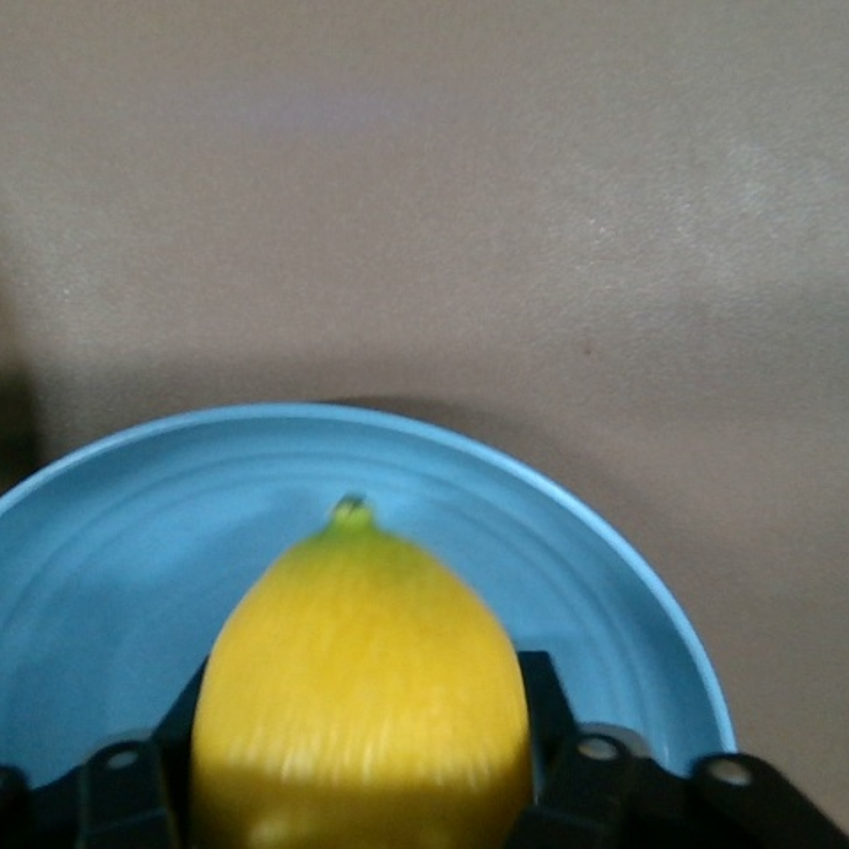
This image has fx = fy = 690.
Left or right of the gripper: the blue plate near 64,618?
left
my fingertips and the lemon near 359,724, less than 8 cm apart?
yes
